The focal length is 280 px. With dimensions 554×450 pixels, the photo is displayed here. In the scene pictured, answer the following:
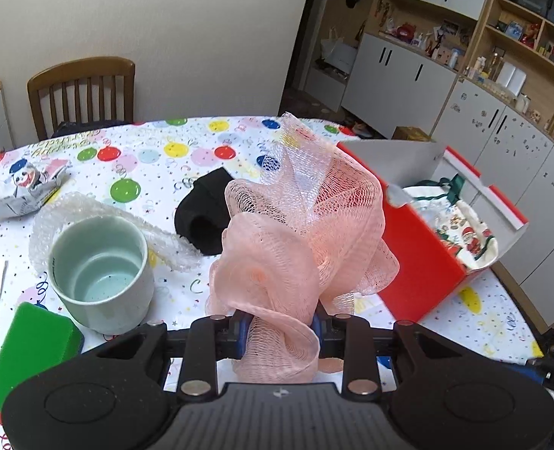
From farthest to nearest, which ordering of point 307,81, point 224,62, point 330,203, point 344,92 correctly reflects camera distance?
point 307,81 → point 344,92 → point 224,62 → point 330,203

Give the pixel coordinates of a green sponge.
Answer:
(32, 347)

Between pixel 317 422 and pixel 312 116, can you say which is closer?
pixel 317 422

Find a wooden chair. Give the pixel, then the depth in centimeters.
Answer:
[90, 67], 75.0 centimeters

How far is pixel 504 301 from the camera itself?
0.34m

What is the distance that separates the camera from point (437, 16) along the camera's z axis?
65.17 inches

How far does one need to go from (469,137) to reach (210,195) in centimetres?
193.3

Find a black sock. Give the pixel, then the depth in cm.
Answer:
(207, 214), 29.3 cm

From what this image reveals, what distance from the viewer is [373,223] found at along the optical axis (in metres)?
0.14

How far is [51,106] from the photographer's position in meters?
0.77

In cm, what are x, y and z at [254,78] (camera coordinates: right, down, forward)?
(-10.4, -67.6, 118.9)

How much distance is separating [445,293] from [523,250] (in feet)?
6.07

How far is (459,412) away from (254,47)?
4.344ft

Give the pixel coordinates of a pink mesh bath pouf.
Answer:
(302, 241)

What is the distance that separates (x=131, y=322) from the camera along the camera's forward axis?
20.3 cm

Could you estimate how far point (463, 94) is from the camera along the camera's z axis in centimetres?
149.6

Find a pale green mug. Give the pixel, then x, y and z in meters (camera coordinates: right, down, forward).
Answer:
(100, 275), at (-0.170, 0.047, 0.233)

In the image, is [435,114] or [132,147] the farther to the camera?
[435,114]

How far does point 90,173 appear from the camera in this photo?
35.1 cm

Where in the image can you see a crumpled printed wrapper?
[24,187]

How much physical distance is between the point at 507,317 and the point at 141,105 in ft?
4.33

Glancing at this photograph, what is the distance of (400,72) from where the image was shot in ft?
6.16

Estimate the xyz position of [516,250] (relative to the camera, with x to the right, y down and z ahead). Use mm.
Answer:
(1601, 152, 1396)
